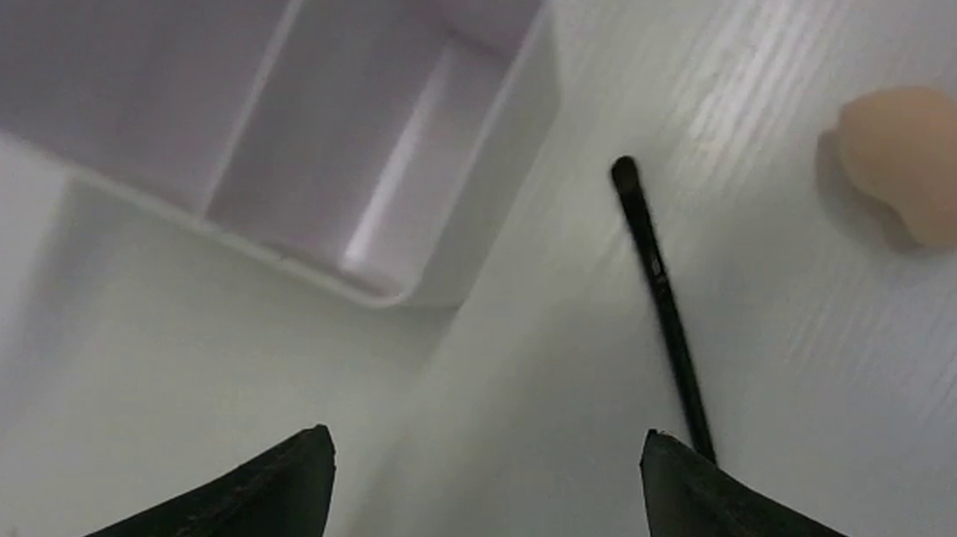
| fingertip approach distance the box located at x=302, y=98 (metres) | 0.08 |
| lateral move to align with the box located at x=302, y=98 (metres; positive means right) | -0.05 |
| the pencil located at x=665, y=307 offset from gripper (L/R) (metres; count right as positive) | 0.06 |
